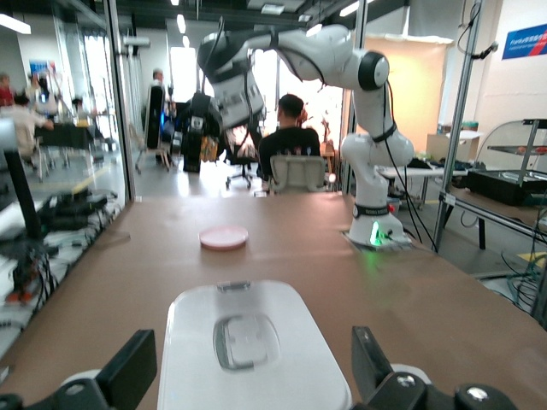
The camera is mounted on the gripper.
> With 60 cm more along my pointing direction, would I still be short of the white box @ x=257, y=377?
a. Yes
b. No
b
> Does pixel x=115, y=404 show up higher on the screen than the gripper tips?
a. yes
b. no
b
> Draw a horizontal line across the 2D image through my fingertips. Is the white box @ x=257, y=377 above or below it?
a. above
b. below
b
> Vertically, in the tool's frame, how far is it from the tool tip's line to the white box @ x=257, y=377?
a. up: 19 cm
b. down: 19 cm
b
